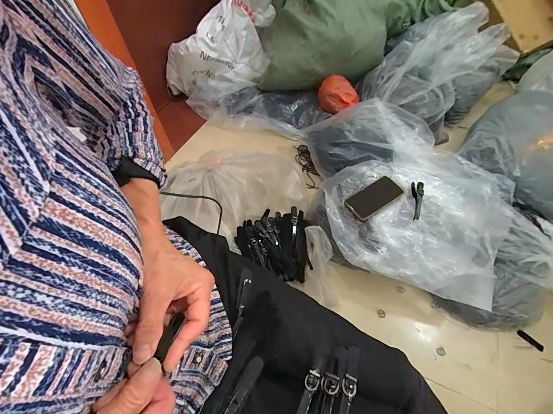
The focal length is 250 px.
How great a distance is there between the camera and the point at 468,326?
69.5 centimetres

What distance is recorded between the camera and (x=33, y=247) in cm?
12.3

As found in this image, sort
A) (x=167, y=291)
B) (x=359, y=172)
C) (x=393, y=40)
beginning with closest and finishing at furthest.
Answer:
(x=167, y=291) → (x=359, y=172) → (x=393, y=40)

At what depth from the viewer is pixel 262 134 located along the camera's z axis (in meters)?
1.165

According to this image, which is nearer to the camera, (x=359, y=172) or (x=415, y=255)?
(x=415, y=255)

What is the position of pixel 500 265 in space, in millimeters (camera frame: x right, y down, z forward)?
(608, 159, 685)

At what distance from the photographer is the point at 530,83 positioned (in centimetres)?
131.3

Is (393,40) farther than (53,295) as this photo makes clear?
Yes

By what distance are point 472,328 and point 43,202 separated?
36.42 inches

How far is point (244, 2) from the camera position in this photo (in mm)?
1082

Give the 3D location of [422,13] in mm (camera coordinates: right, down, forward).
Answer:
(1010, -1332, 1745)

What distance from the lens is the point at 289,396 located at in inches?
12.03

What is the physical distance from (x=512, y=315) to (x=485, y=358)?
13.4cm

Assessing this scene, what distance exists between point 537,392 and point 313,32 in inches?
58.89

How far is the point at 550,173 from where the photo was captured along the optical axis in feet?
2.916

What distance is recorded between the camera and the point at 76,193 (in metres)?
0.142

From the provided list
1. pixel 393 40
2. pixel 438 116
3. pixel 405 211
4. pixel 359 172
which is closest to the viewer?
pixel 405 211

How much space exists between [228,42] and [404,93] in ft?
2.646

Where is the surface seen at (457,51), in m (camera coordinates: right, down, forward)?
(0.783, -0.671, 1.092)

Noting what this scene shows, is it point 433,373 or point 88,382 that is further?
point 433,373

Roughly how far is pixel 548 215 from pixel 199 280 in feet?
3.646

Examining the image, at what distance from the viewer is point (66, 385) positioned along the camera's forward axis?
14.3 cm

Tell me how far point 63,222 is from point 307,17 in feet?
4.472
